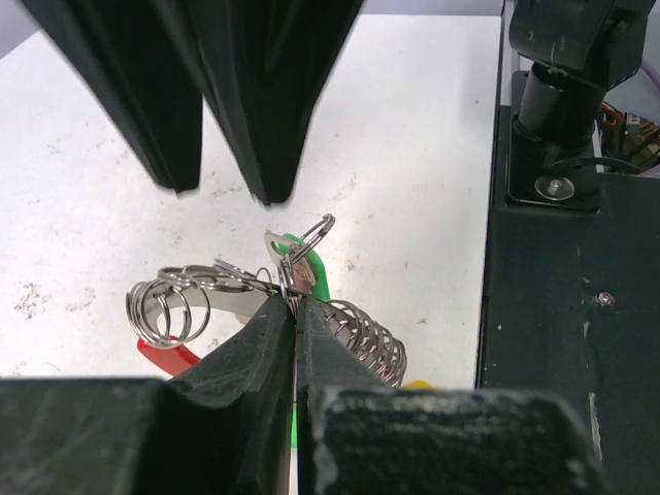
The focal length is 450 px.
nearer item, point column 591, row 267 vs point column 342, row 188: Point column 591, row 267.
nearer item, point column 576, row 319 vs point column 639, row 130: Point column 576, row 319.
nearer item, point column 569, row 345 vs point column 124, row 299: Point column 569, row 345.
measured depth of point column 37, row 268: 0.376 m.
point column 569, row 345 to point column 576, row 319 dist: 0.023 m.
